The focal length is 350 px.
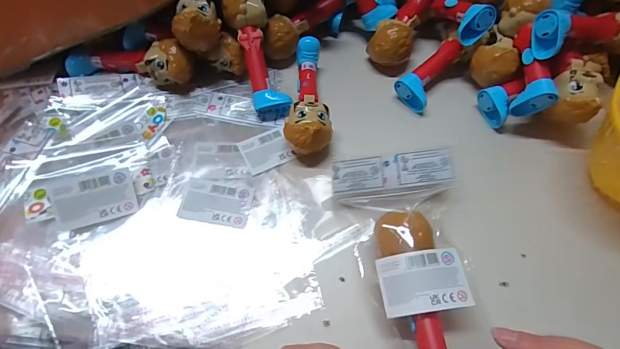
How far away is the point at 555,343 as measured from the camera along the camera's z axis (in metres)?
0.206

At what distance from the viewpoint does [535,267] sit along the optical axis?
28.0 cm

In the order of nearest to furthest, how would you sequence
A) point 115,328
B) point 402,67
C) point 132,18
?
point 115,328 < point 132,18 < point 402,67

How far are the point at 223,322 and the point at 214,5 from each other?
0.279 metres

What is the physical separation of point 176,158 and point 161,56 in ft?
0.323

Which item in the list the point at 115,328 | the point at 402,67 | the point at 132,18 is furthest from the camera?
the point at 402,67

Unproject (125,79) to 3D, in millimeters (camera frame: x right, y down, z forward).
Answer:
(-186, -95, 353)

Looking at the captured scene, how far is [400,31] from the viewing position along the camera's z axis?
1.144 feet

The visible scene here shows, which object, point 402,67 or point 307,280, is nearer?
point 307,280

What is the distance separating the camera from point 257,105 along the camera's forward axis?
348mm

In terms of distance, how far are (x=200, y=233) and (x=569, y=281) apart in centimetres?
29.9

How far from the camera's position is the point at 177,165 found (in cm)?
32.6

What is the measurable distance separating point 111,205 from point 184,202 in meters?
0.059

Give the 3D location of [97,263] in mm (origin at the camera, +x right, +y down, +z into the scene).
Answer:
(-168, 70, 277)

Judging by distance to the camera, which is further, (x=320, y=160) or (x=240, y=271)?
(x=320, y=160)

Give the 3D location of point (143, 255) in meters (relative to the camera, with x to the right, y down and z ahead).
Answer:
(-0.135, 0.065, 0.283)

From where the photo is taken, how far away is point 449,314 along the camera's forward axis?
0.262 meters

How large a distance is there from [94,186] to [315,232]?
0.188m

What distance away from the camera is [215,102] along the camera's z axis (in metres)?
0.361

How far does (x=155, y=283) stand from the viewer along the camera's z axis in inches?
10.76

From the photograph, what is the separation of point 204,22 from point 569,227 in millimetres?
361

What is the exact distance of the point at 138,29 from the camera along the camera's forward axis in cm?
35.5

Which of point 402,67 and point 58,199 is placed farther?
point 402,67
